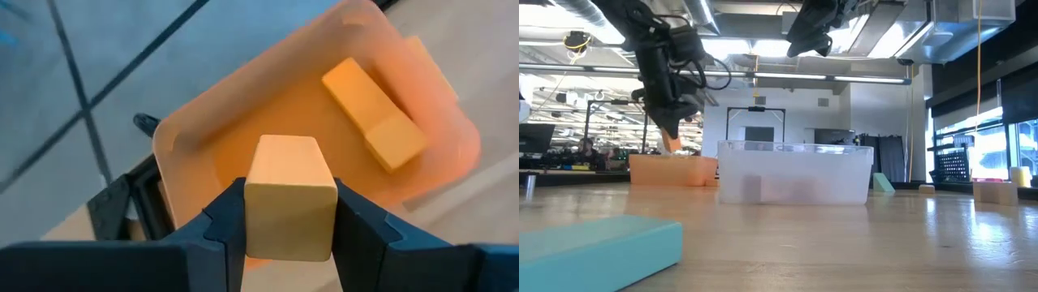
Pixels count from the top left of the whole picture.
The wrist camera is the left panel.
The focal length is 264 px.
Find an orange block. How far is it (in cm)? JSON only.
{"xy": [290, 197], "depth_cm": 8.7}
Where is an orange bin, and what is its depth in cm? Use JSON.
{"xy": [194, 139], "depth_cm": 25.1}
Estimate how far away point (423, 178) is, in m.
0.199
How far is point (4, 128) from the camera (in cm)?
206.3
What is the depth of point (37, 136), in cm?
186.6
